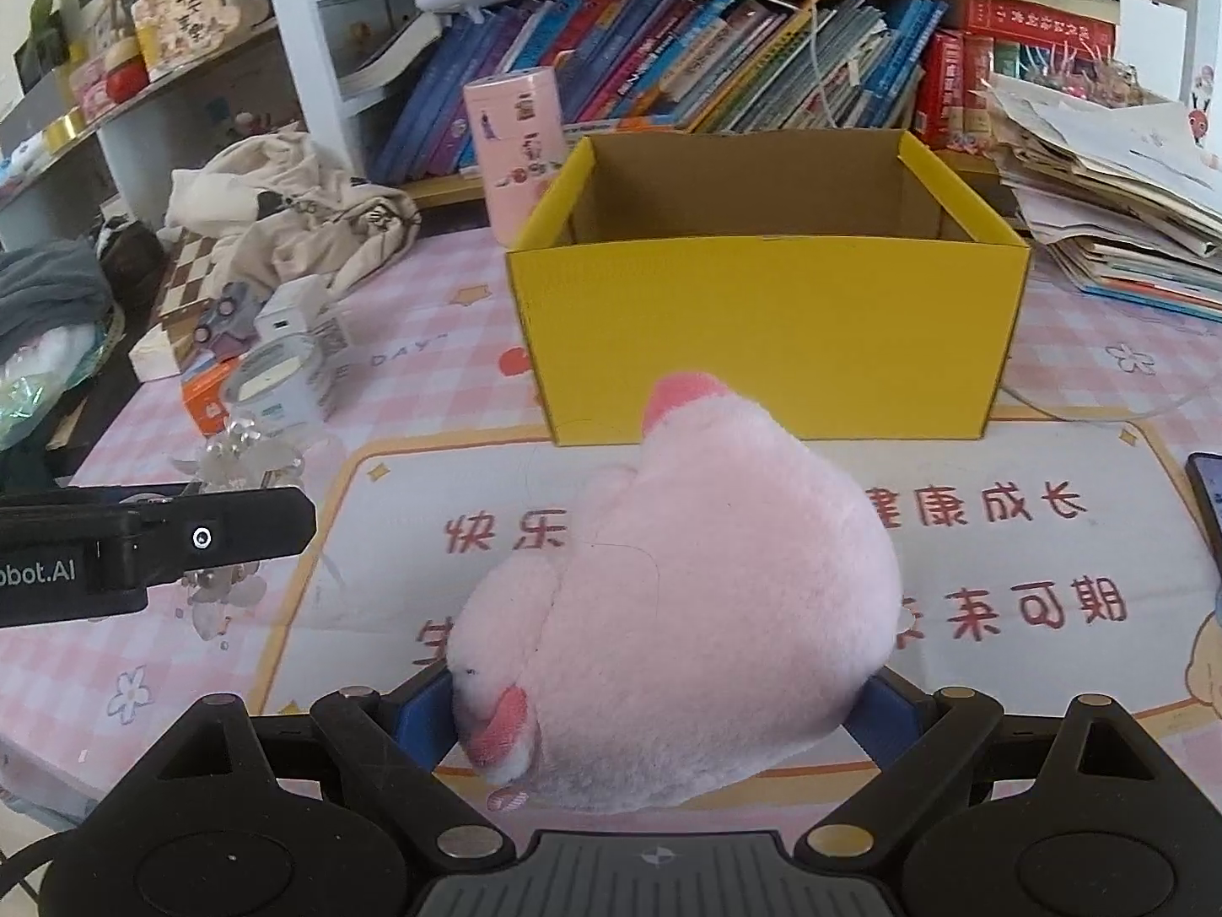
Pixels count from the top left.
> Suppose someone stood far beyond both objects, looking straight back toward the camera. Which would be nearer to them, the headpiece or the pink plush toy?
the headpiece
> If the photo were cut vertically halfway between the pink plush toy and the headpiece, would the headpiece be on the right or left piece?
left
> In the camera image, the pink plush toy is present on which side of the headpiece: left or right?
right
